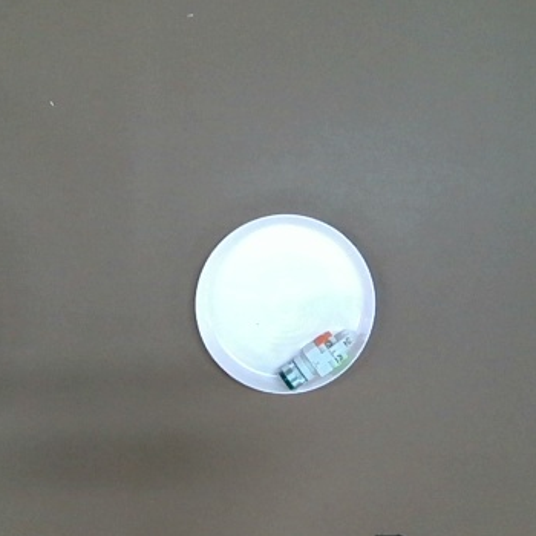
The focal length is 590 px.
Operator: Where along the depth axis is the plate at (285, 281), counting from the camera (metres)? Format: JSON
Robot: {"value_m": 0.619}
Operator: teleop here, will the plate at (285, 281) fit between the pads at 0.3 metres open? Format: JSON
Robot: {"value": true}
